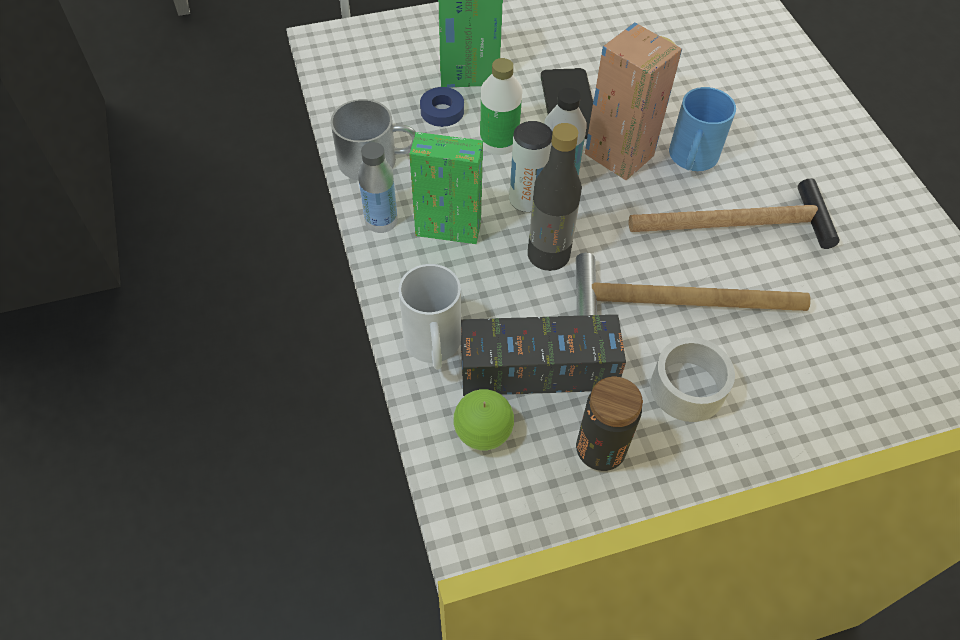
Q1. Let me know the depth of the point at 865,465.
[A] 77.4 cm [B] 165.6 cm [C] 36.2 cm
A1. [A] 77.4 cm

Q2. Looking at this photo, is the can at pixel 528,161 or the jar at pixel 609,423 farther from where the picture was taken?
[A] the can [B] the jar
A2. [A] the can

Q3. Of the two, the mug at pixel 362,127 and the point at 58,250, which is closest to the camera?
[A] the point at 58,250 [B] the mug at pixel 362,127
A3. [B] the mug at pixel 362,127

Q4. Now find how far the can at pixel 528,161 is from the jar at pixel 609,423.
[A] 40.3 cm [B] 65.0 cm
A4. [A] 40.3 cm

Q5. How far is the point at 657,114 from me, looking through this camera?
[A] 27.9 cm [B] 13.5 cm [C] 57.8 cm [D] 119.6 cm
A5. [D] 119.6 cm

